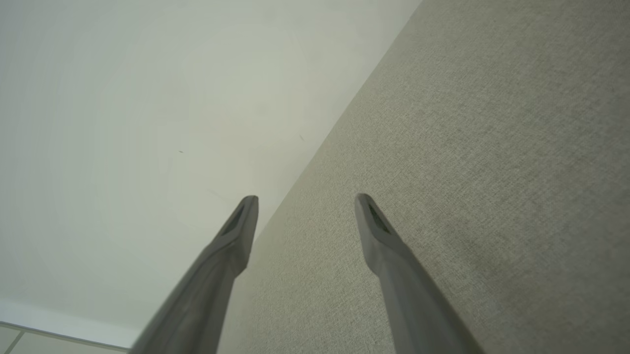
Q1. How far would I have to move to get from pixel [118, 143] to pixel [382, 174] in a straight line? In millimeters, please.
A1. 664 millimetres

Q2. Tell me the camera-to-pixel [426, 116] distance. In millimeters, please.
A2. 216 millimetres

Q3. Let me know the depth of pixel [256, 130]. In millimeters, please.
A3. 587 millimetres

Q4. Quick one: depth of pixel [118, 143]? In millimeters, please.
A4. 581 millimetres

